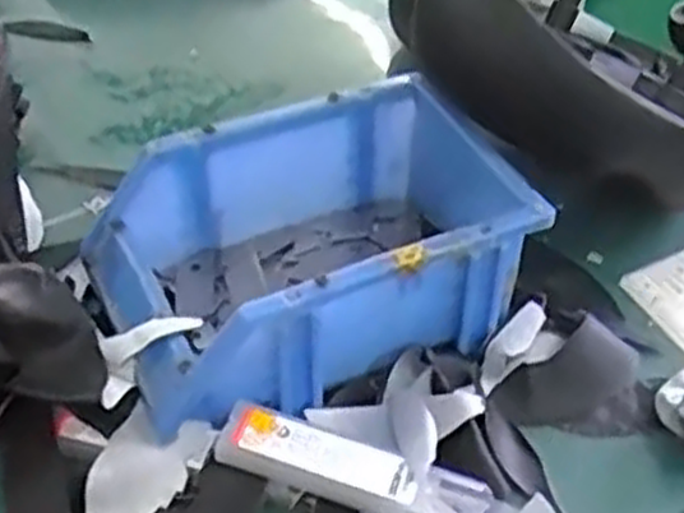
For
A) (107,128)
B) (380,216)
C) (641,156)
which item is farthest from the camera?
(107,128)

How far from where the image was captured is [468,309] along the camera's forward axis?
432 millimetres

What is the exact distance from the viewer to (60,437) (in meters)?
0.406

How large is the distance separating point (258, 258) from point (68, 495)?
15.1 centimetres

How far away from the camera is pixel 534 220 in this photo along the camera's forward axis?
0.412 meters

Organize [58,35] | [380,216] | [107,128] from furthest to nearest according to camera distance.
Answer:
[58,35] → [107,128] → [380,216]

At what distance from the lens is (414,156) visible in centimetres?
51.0

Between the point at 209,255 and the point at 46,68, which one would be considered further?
the point at 46,68

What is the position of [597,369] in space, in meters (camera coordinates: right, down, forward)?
(0.114, 0.050, 0.433)

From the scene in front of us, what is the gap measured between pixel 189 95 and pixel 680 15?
0.327 m

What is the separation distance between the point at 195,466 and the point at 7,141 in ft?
0.556

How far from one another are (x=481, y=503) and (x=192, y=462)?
11.7cm

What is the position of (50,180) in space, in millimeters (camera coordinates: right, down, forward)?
(-165, -43, 562)

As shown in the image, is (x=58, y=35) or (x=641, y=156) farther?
(x=58, y=35)

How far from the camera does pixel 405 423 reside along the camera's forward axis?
0.408 meters

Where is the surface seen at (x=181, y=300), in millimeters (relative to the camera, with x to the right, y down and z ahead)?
(-77, 21, 474)

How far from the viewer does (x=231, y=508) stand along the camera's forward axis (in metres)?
0.391

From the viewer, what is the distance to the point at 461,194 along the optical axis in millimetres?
473

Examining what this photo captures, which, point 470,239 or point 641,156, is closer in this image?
point 470,239

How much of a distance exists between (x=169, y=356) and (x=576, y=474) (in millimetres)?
176

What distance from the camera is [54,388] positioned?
0.409 metres

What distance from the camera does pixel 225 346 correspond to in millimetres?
374

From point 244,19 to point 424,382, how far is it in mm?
381
